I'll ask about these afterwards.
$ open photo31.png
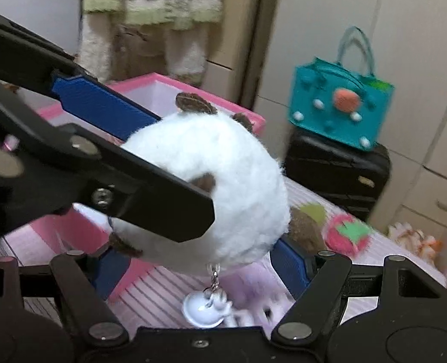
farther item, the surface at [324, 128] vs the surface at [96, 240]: surface at [324, 128]
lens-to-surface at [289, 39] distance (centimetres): 101.6
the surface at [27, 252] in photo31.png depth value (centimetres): 29.5
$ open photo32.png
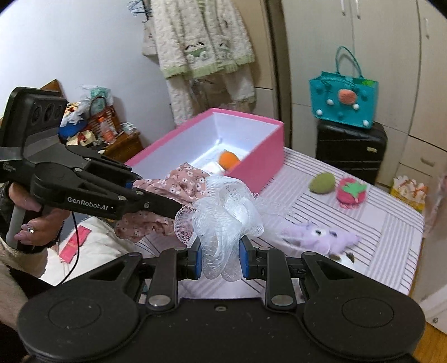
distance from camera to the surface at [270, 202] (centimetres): 38.4
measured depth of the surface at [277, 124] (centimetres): 39.0
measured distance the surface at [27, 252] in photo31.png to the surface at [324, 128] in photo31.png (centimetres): 86.0
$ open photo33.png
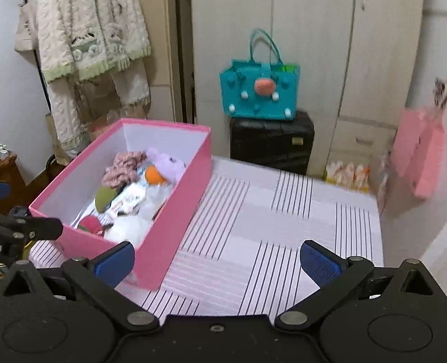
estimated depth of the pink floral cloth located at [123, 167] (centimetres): 45.2
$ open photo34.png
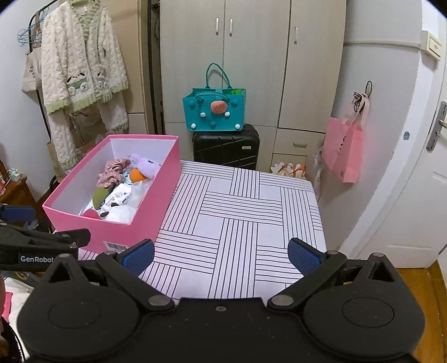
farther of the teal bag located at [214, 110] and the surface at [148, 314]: teal bag located at [214, 110]
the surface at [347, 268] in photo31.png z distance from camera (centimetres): 9.6
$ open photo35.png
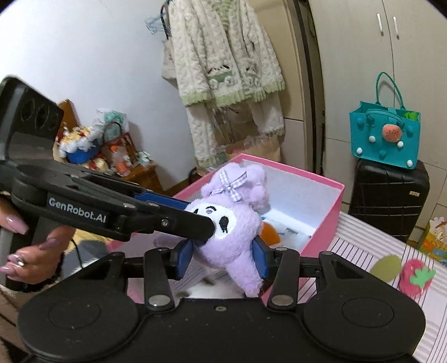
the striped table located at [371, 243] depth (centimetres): 27.4
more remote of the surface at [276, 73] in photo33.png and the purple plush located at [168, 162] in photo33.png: surface at [276, 73] in photo33.png
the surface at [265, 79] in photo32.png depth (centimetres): 114.5
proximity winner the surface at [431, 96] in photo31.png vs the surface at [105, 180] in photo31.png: surface at [105, 180] in photo31.png
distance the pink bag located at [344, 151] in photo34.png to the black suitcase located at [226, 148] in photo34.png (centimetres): 58.6
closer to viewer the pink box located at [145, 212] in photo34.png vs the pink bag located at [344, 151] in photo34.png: pink box
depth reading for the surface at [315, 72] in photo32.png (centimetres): 83.6
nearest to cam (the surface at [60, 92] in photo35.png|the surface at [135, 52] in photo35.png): surface at [60, 92] in photo35.png
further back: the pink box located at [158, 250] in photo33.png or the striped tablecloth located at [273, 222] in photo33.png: striped tablecloth
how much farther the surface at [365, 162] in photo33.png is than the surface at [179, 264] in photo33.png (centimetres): 86.0
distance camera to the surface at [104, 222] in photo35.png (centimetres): 9.4
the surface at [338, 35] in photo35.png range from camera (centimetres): 56.9
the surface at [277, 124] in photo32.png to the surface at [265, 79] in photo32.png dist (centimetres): 96.7
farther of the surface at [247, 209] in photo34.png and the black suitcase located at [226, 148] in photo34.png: black suitcase located at [226, 148] in photo34.png
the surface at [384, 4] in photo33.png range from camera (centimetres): 73.0
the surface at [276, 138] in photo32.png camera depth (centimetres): 38.1
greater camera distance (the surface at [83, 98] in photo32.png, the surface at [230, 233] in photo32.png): surface at [83, 98] in photo32.png
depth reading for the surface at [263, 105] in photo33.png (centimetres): 96.8
